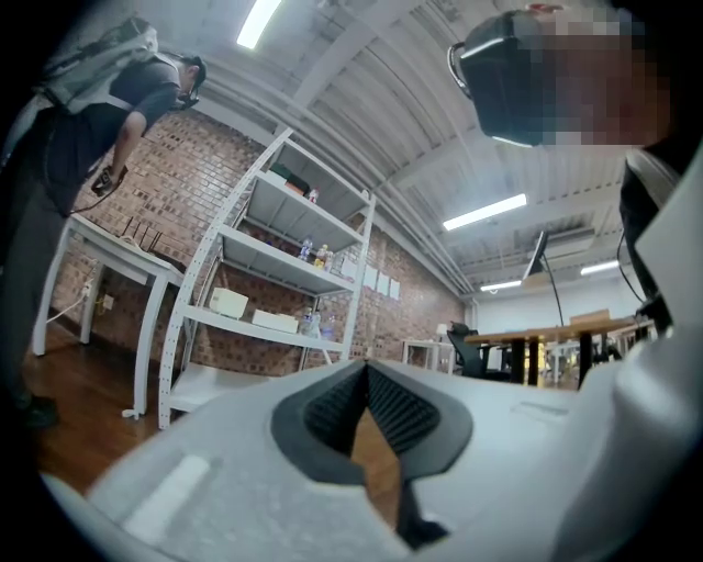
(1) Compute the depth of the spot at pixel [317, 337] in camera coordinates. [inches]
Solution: 45.0 in.
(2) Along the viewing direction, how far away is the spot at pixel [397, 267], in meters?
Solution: About 2.685 m.
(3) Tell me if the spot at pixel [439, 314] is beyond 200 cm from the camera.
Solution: Yes
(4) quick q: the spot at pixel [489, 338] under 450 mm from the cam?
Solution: No
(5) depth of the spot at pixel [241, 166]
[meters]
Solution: 1.302 m, roughly.
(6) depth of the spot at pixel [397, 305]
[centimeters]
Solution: Estimated at 252.1 cm.
